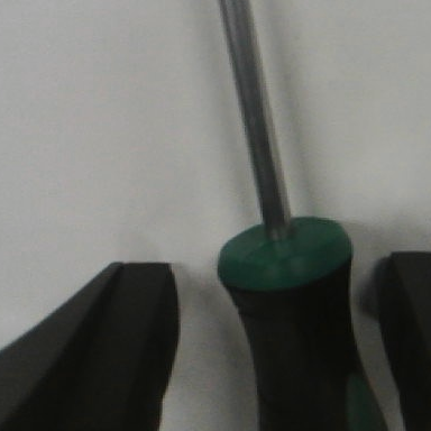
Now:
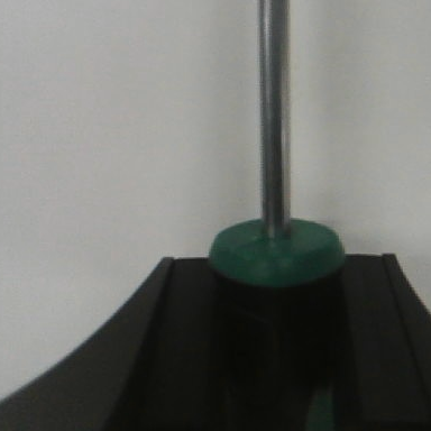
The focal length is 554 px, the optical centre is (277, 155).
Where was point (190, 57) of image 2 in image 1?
[178, 8]
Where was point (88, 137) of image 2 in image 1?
[59, 99]
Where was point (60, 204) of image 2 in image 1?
[27, 175]
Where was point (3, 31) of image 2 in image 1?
out of view
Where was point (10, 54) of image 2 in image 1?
out of view
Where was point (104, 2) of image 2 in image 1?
out of view
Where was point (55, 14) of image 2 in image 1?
out of view
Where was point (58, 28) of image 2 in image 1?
out of view
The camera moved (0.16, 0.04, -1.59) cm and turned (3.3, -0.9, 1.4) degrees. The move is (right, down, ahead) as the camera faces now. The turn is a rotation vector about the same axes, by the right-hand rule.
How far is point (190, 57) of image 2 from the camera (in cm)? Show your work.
Same point in image 1: (178, 8)
Lens distortion: small
With the camera's turn undone = (178, 8) rotated by (-3.3, 0.9, -1.4) degrees = (185, 44)
Shift in y = 44 - 57 = -13 px
Pixels from centre = 44 - 155 = -111 px
Depth = (focal length * move down - pixels from centre * move ahead) / shift = (554 * 0.04 - (-111) * (-1.59)) / (-13) = (22.16 - 176.49) / (-13) = -154.33 / (-13) = 11.9 cm
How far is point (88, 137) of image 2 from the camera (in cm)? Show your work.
Same point in image 1: (59, 99)
Lens distortion: small
With the camera's turn undone = (59, 99) rotated by (-3.3, 0.9, -1.4) degrees = (69, 136)
Shift in x = 69 - 88 = -19 px
Pixels from centre = 69 - 277 = -208 px
Depth = (focal length * move right - pixels from centre * move ahead) / shift = (554 * 0.16 - (-208) * (-1.59)) / (-19) = (88.64 - 330.72) / (-19) = -242.08 / (-19) = 12.7 cm
